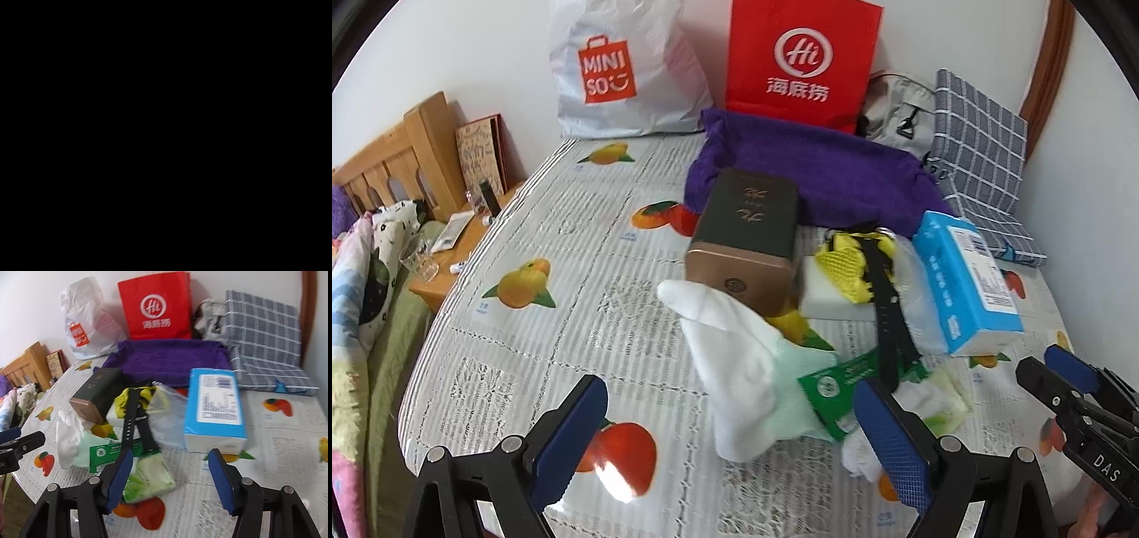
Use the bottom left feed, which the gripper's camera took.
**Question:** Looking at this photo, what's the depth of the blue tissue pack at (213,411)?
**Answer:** 0.215 m.

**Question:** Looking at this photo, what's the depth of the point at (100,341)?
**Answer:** 0.488 m.

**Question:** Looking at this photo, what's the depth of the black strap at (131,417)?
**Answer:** 0.254 m.

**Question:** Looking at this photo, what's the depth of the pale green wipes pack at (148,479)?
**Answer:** 0.184 m.

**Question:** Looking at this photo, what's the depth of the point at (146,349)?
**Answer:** 0.509 m.

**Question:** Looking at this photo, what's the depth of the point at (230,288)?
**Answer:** 0.409 m.

